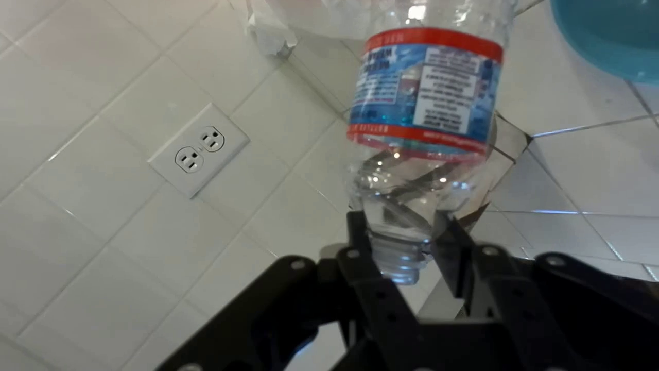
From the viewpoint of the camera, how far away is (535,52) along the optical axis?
0.885 feet

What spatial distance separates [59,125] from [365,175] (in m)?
0.439

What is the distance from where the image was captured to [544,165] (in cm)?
35.9

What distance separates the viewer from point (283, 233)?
0.517 m

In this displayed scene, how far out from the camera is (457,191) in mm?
145

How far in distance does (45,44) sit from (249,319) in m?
0.503

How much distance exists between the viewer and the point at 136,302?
45.2 centimetres

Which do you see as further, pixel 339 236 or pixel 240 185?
pixel 339 236

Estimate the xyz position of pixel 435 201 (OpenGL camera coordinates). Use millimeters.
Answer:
(40, -5, -146)

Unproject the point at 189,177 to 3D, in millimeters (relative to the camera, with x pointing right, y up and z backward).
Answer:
(-181, 14, -478)

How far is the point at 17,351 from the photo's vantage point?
411 millimetres

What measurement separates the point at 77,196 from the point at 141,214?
0.070m

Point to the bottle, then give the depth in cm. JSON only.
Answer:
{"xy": [424, 93], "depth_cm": 13.4}

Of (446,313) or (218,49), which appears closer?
(218,49)

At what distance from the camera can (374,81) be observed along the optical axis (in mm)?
146

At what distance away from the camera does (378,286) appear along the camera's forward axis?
10.0 centimetres

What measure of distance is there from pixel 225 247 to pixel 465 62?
1.376ft

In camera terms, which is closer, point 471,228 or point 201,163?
point 471,228
